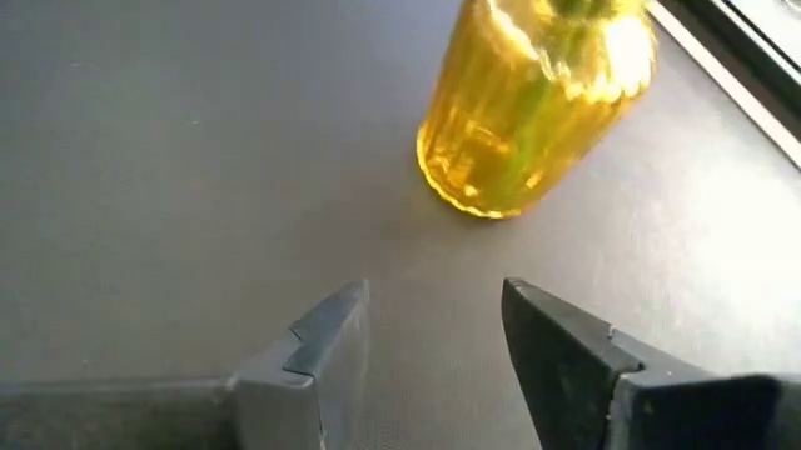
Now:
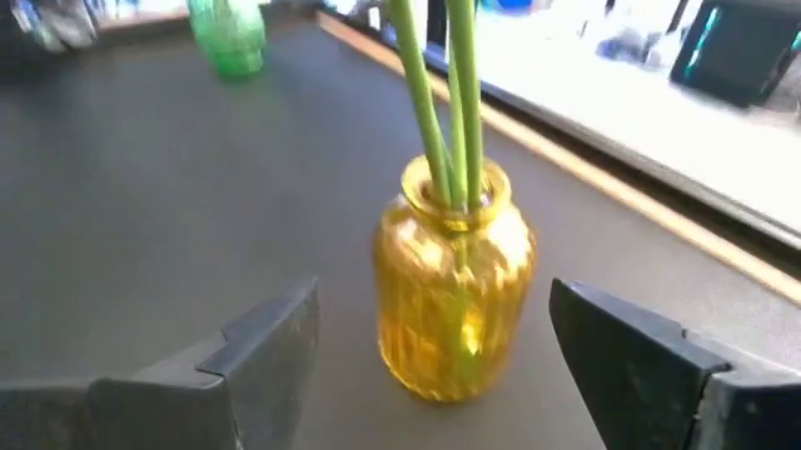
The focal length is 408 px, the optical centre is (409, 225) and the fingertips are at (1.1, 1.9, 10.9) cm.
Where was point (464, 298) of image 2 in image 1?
[546, 96]
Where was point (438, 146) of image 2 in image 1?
out of view
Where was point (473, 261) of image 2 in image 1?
[575, 54]
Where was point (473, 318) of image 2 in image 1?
[545, 125]
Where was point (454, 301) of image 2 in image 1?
[532, 96]
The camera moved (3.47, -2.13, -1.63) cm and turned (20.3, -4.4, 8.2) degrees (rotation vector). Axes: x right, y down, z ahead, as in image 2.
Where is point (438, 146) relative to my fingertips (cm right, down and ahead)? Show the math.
In image 1: out of view, so can't triangulate
Depth by eye ≈ 11.6 cm
Right of the camera = (x - centre x) × depth / focal length = (438 - 409) × 11.6 / 408 = 0.8 cm
Down from the camera = (y - centre y) × depth / focal length = (146 - 225) × 11.6 / 408 = -2.2 cm
From the fingertips = (right, down, depth) - fingertips = (0.8, -2.2, 11.6) - (1.1, 1.9, 10.9) = (-0.3, -4.1, 0.7) cm
Between the fingers? no
